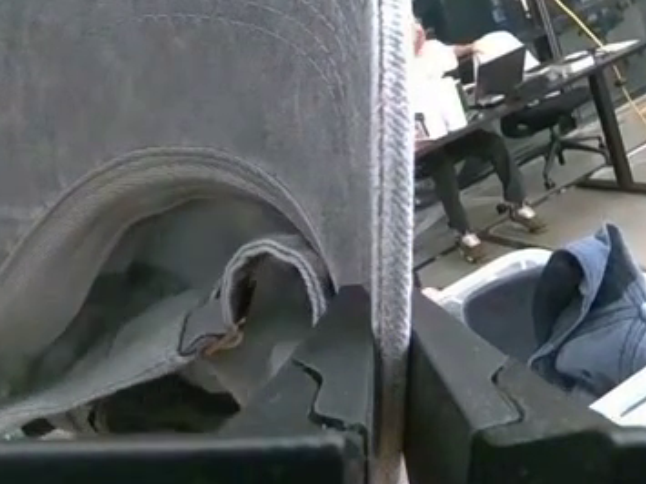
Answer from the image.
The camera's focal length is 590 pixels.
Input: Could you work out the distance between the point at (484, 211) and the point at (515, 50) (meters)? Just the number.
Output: 1.11
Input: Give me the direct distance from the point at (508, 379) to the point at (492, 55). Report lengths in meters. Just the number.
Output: 3.03
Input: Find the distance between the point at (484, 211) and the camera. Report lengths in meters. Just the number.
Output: 3.64
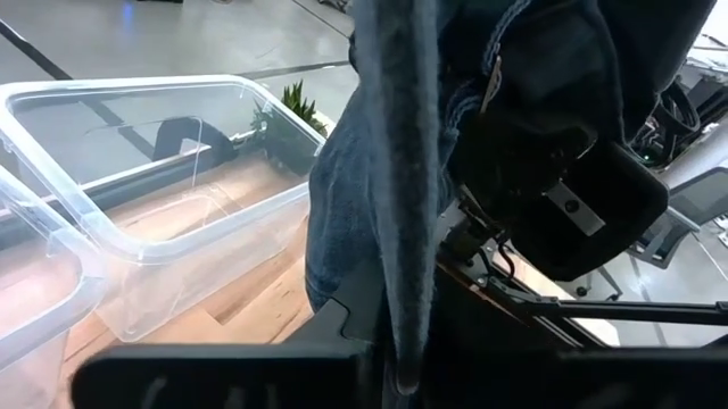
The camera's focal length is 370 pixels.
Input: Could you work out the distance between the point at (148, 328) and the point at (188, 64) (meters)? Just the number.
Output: 2.62
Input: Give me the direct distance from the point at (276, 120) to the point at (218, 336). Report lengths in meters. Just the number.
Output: 0.26
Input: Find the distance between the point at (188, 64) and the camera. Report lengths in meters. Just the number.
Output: 2.49
